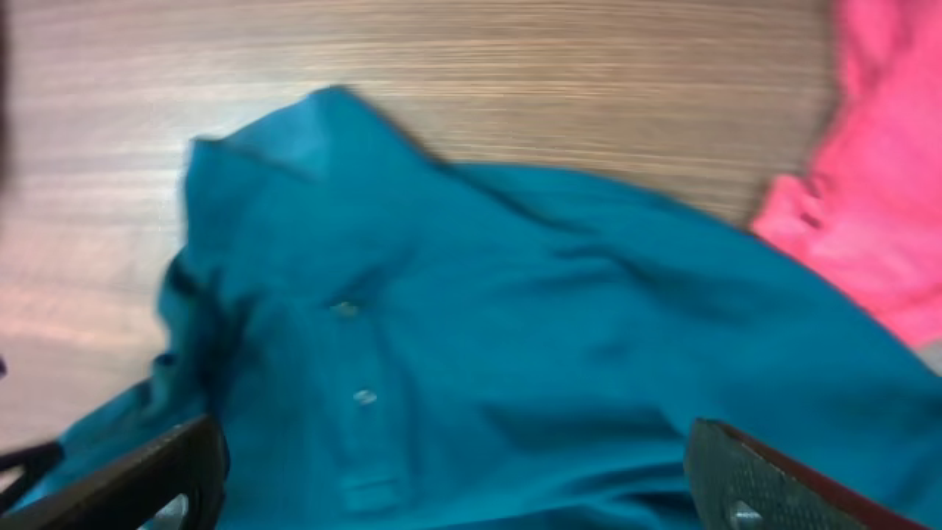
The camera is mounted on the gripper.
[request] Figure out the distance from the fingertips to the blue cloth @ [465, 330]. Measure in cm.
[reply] 21.1 cm
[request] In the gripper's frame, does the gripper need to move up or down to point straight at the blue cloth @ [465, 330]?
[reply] down
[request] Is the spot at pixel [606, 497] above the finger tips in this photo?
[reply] no
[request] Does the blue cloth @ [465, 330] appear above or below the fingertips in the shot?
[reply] above
